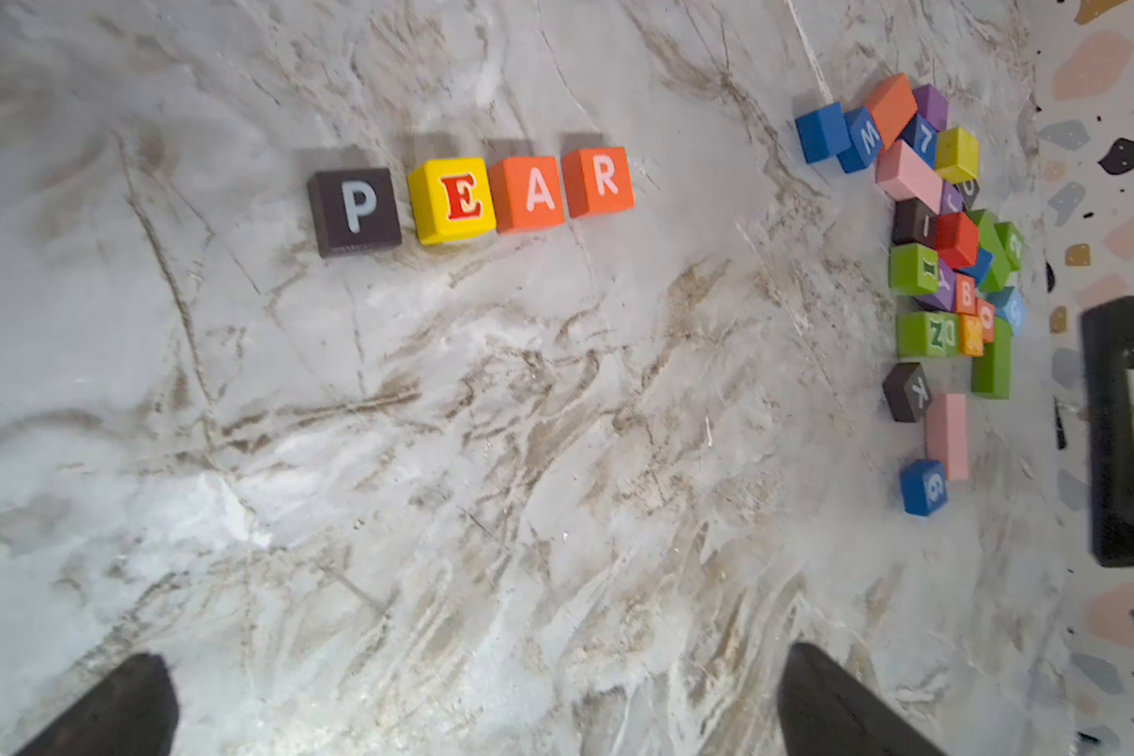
Operator: Is a finger opening of 1.7 centimeters too small for the block at (356, 221)?
Options: No | Yes
Robot: Yes
Operator: camera fixed. does the block at (356, 221) move left or right to get centred horizontally?
Options: left | right
Robot: right
